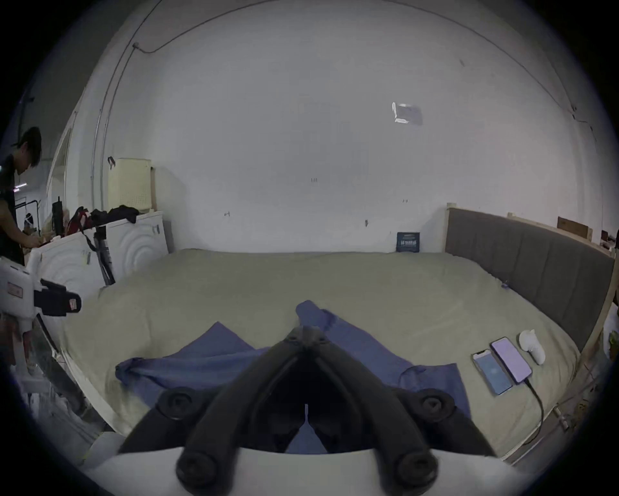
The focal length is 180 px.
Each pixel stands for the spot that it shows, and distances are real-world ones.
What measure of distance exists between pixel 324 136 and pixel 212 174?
84.8 cm

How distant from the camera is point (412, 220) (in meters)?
1.12

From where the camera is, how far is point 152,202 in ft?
4.02

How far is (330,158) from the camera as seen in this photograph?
3.533 feet

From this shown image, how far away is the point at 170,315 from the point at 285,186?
975 mm

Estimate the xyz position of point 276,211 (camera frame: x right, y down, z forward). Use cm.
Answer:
(-22.2, -24.6, 120.2)

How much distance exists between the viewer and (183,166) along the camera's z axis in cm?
117.5

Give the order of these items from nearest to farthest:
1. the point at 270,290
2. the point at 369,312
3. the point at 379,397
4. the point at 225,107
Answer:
1. the point at 379,397
2. the point at 369,312
3. the point at 270,290
4. the point at 225,107

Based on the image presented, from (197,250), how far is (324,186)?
1.04 metres

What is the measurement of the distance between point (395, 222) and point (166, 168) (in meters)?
1.91

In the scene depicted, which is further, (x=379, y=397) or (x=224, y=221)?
(x=224, y=221)

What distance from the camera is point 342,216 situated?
1.17 metres

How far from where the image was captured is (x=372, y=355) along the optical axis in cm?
35.4

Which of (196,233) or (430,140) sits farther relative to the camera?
(196,233)

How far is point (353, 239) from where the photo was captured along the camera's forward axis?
1.20 metres

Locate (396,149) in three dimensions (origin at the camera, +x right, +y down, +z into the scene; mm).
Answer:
(573, -652, 1009)

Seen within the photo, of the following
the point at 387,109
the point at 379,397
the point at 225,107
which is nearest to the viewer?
the point at 379,397

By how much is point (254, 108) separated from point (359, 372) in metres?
1.48

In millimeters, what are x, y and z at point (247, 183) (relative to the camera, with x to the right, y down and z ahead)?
(-431, -445, 1171)

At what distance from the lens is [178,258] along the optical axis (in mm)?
1041

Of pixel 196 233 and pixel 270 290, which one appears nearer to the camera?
pixel 270 290

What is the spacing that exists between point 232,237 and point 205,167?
591 mm

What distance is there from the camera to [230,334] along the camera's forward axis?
431mm
